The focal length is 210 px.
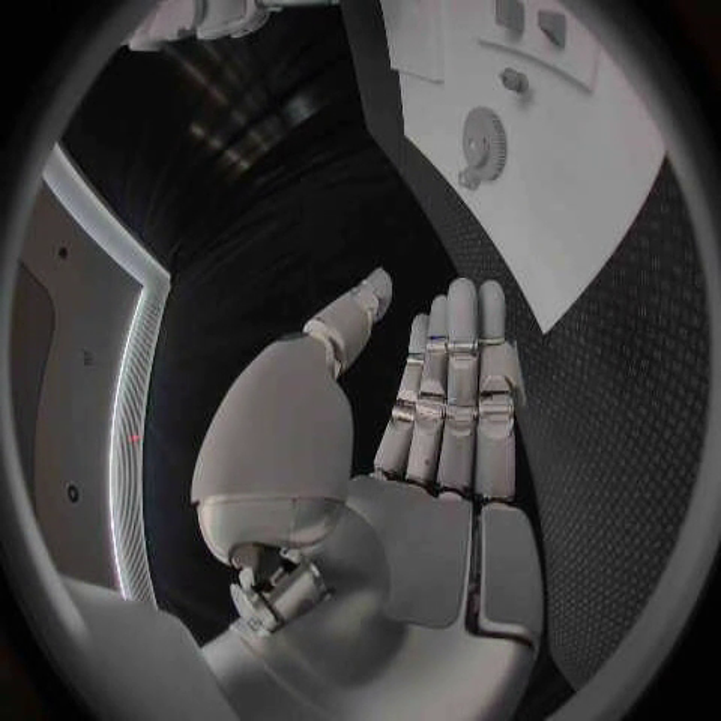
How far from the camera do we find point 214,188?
1.083m

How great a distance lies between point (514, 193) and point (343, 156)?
1.463m

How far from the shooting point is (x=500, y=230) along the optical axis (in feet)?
0.583

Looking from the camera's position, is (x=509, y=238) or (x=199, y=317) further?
(x=199, y=317)

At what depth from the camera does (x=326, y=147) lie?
1.102m

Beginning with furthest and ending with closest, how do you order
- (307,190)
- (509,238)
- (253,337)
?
(307,190) → (253,337) → (509,238)

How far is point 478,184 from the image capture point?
0.179m

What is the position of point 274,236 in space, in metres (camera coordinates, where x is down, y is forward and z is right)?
(-0.601, 1.082, -0.542)

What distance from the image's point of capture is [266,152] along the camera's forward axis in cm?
104.3

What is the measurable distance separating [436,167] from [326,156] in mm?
1315

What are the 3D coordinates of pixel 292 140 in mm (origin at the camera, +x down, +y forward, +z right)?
(-1199, 1030, -487)

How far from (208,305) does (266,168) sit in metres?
0.863

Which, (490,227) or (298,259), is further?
(298,259)

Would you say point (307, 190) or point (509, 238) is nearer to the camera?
point (509, 238)

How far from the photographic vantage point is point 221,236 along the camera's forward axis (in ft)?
4.142

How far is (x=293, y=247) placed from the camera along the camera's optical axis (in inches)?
39.77

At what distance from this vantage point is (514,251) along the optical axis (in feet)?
0.553

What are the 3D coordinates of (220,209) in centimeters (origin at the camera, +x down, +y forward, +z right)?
(-93.4, 118.2, -110.9)

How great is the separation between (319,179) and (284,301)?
808 mm

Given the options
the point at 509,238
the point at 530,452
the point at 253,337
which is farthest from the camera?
the point at 253,337

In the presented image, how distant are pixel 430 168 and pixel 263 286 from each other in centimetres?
94.5

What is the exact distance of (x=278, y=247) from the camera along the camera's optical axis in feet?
3.414

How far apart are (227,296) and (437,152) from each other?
1.194m
